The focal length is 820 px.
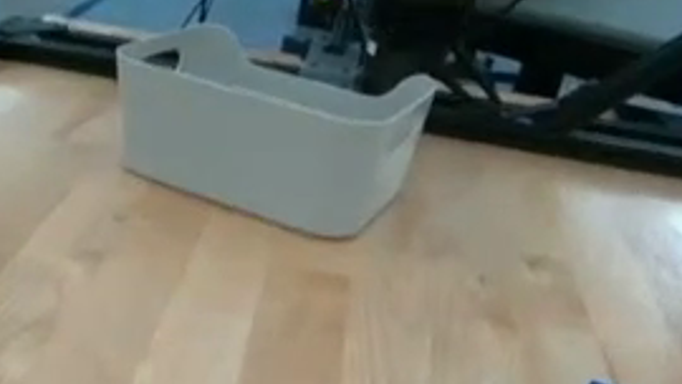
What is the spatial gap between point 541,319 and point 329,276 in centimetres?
12.4

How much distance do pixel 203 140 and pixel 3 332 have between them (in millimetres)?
202

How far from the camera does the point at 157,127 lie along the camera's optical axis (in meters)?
0.55

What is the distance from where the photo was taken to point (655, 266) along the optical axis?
0.59 m

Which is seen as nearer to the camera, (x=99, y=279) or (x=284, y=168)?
(x=99, y=279)

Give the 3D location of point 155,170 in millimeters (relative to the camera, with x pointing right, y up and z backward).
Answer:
(-130, 15, -562)

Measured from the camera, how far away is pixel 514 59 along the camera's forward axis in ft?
3.41

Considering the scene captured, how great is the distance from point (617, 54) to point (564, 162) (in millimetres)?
258

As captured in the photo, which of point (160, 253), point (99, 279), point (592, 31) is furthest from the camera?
point (592, 31)

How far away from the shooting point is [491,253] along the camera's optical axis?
565mm

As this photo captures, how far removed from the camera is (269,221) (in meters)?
0.54

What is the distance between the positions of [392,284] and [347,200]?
6.1 centimetres

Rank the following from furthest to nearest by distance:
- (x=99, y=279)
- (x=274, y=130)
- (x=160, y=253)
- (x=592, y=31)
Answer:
(x=592, y=31) > (x=274, y=130) > (x=160, y=253) > (x=99, y=279)

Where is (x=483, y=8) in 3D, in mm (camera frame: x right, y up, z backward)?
(157, 208, -1017)

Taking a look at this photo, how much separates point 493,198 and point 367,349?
0.835ft

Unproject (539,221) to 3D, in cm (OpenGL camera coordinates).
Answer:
(14.0, -2.3, -63.0)

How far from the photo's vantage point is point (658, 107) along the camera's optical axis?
0.95 metres

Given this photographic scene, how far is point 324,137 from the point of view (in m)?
0.50

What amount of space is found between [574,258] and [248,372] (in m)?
0.28

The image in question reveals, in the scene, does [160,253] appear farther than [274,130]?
No

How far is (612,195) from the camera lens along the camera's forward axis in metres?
0.70

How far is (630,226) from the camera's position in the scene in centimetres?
65.1
